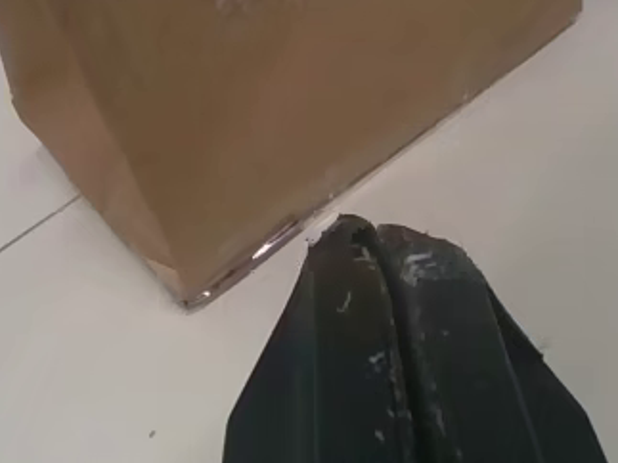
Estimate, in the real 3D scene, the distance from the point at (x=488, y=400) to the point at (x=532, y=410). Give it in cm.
Just about 0.4 cm.
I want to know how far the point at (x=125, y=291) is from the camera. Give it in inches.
10.2 in or so.
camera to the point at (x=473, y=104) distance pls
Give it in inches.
It's 11.3 in away.
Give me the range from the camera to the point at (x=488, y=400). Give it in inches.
About 2.5 in from the camera.
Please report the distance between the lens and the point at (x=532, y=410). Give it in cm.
Around 6.5 cm.
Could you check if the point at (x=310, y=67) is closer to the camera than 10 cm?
no
